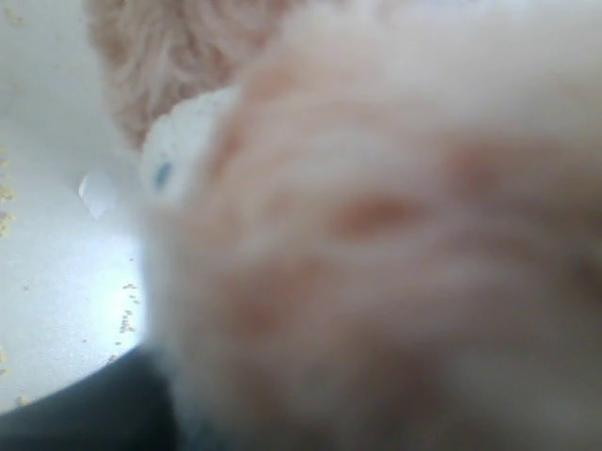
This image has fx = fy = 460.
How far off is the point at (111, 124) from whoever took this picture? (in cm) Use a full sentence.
Relative to the camera, the point at (111, 124) sits at a depth of 22.8 cm.
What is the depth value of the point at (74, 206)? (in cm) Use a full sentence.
The distance between the lens and the point at (74, 206) is 20.6 cm.
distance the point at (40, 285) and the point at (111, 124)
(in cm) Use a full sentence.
The 3D distance between the point at (40, 285) and the point at (111, 124) comes to 8.2 cm.
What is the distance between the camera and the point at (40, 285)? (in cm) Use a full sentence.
The point at (40, 285) is at a depth of 19.0 cm.
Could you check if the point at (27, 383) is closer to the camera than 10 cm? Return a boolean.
False
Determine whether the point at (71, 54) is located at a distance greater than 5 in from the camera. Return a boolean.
True
